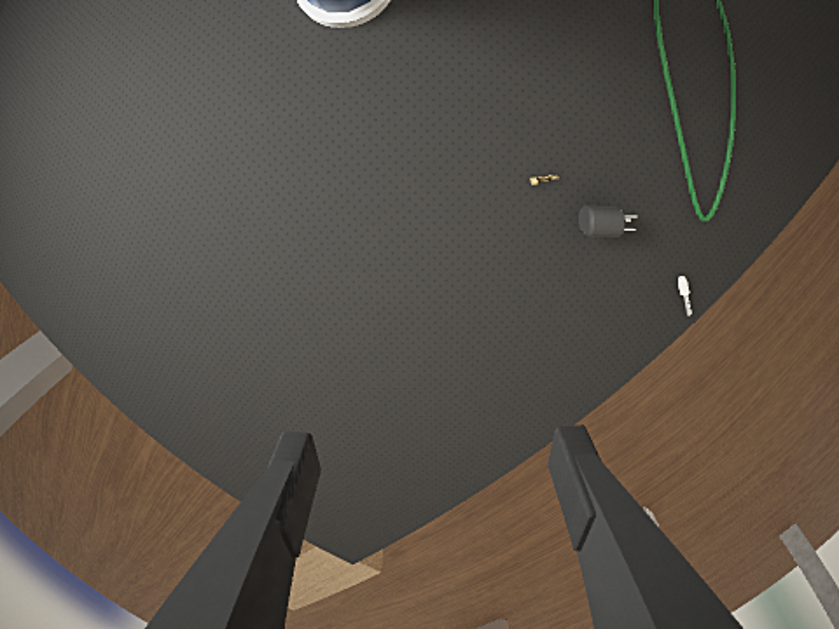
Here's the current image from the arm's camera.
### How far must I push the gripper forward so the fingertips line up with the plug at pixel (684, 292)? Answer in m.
0.28 metres

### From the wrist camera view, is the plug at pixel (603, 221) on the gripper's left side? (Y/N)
N

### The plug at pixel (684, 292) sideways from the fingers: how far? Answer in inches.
right by 11 inches

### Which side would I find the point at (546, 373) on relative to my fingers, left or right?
right

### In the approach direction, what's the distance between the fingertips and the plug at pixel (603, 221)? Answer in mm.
254 millimetres

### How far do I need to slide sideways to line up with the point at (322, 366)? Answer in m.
left by 0.12 metres

